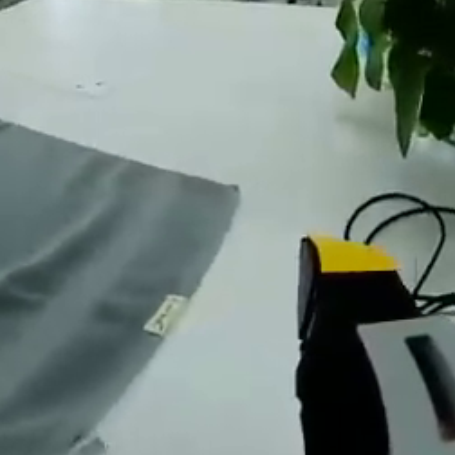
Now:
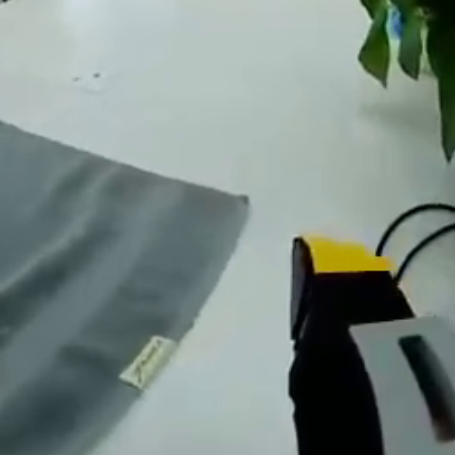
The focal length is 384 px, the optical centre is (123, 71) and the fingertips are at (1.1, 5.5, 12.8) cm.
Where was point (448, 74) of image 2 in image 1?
[403, 88]
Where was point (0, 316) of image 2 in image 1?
[32, 285]
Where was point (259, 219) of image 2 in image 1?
[248, 204]
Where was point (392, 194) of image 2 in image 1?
[359, 185]
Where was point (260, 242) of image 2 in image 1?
[252, 222]
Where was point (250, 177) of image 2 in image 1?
[238, 170]
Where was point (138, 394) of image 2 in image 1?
[160, 341]
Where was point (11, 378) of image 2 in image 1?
[50, 337]
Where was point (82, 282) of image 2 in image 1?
[103, 255]
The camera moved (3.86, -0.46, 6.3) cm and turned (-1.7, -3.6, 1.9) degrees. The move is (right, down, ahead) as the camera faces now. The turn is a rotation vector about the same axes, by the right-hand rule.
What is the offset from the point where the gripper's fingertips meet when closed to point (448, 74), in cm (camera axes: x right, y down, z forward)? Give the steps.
Match in image 1: (403, 88)
Lens distortion: too large to triangulate
Depth ≈ 21.0 cm
Right of the camera ≈ 24.4 cm
Down from the camera ≈ 0.3 cm
From the fingertips = (right, down, depth) - fingertips = (24.4, 0.3, 21.0) - (1.1, 5.5, 12.8) = (23.3, -5.2, 8.2) cm
Between the fingers? no
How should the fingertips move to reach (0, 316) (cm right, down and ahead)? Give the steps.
Match in image 1: (32, 285)
Lens distortion: too large to triangulate
Depth ≈ 23.5 cm
Right of the camera ≈ -9.3 cm
Down from the camera ≈ 18.6 cm
From the fingertips = (right, down, depth) - fingertips = (-9.3, 18.6, 23.5) - (1.1, 5.5, 12.8) = (-10.4, 13.1, 10.7) cm
Between the fingers? no
